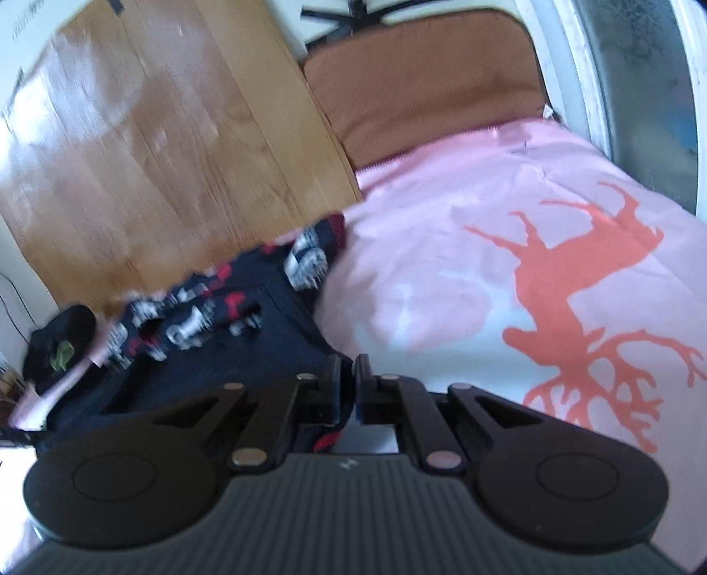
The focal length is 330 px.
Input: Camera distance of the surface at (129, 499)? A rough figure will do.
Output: 4 centimeters.
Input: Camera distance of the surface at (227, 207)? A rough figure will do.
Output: 43 centimeters.
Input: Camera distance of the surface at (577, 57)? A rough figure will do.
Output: 25 centimeters.
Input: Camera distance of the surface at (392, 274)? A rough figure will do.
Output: 24 centimeters.
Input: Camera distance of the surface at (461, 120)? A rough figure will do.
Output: 35 centimeters.
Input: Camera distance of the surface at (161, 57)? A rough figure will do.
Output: 29 centimeters.
